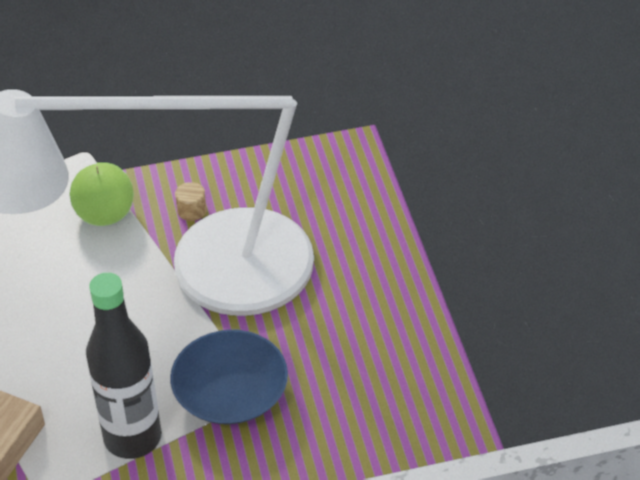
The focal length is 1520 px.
Pixel (x=147, y=394) is how far from the bottle seen at (x=121, y=374)?
5 cm.

Tell me if the bowl seen at (x=228, y=376) is nearer to the camera than 120 cm. Write 1 for yes and 0 for no.
0

What's the z-distance of pixel (x=147, y=394) from the camera?
147 cm.

Estimate the camera's range to the cylinder seen at (x=190, y=201).
173 cm.

Is it more than 70 cm from the camera to the bottle seen at (x=121, y=374)? Write 1 for yes and 0 for no.
1

From this vantage point, how far off is pixel (x=240, y=337)?
160 cm.

Please tell me whether pixel (x=613, y=361) or pixel (x=306, y=55) is farther from the camera.
Pixel (x=306, y=55).

How far is the bowl seen at (x=228, y=376) from the cylinder seen at (x=190, y=201)?
24 cm.

